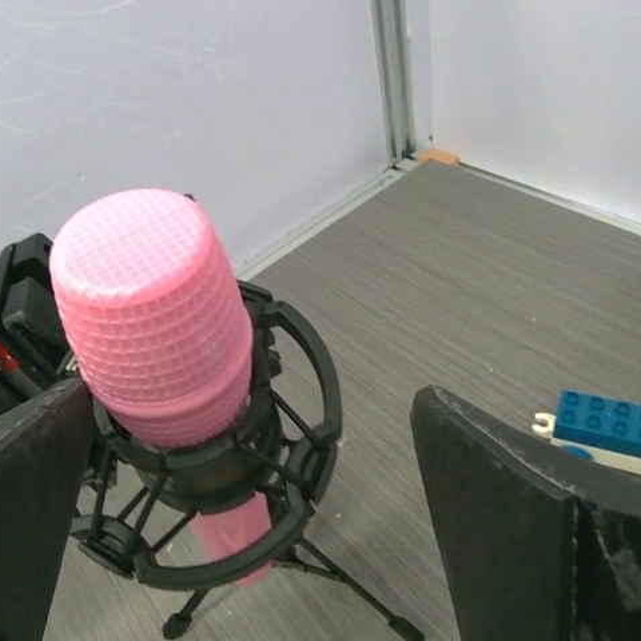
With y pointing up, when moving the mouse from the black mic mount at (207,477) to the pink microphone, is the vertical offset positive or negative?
positive
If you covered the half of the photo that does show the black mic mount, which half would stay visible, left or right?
right
